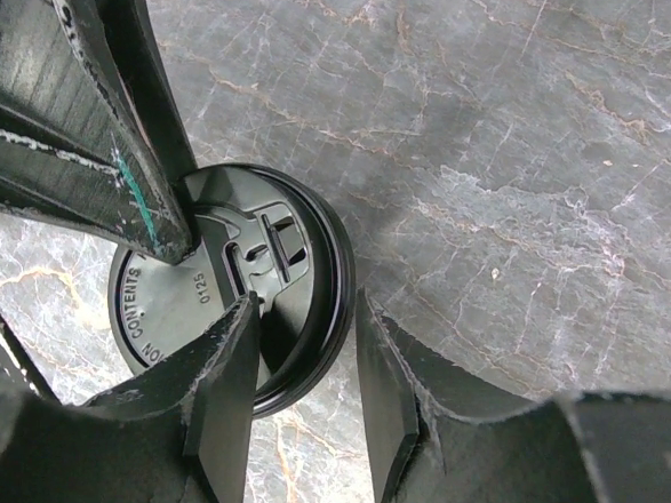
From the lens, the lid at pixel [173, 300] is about 17.0 centimetres away.
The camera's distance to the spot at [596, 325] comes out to 23.1 centimetres.
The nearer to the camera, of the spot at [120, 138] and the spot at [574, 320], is the spot at [120, 138].
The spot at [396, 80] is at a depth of 26.8 centimetres.
